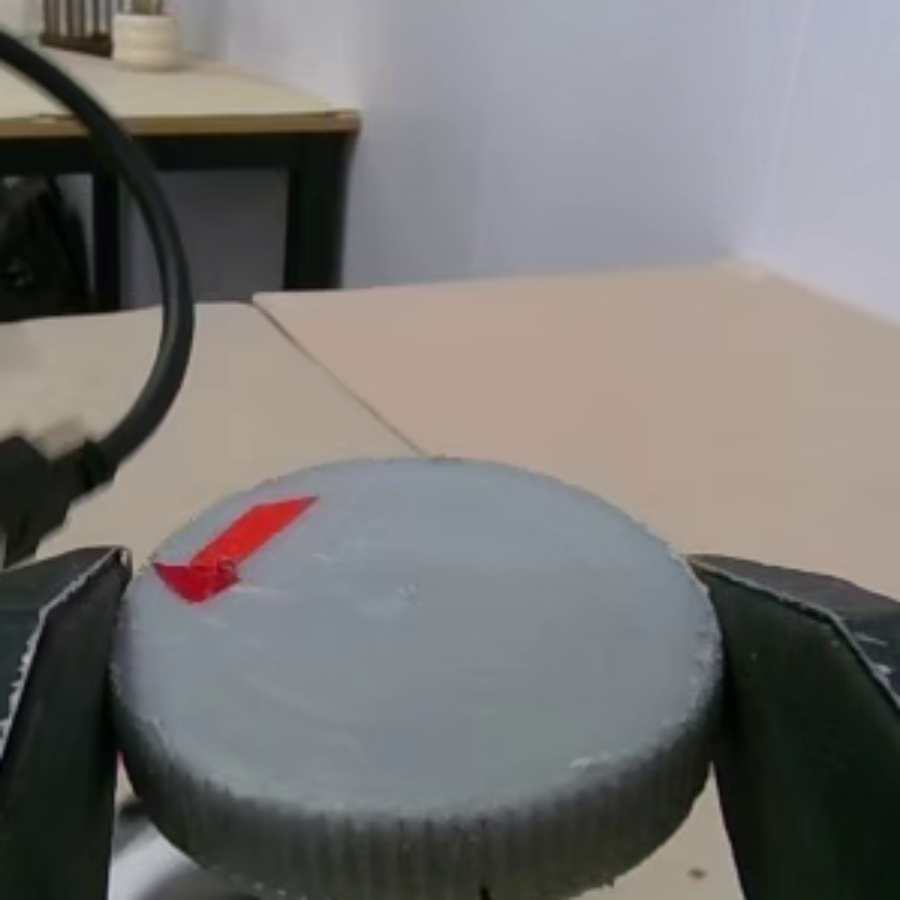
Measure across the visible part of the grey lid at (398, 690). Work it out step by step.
Real size ≈ 4.4 cm
Opposite edges: (115, 690), (714, 690)
Size in the image = 714 − 115 = 599 px
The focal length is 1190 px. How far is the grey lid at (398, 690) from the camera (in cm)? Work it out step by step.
Distance from the camera = focal length × real size ÷ size in the image = 1190 × 4.4 ÷ 599 = 8.7 cm
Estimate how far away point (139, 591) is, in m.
0.10
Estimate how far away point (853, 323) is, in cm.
76.5
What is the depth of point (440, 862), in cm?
7.8
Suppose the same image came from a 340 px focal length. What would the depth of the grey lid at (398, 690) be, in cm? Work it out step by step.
Distance from the camera = focal length × real size ÷ size in the image = 340 × 4.4 ÷ 599 = 2.5 cm
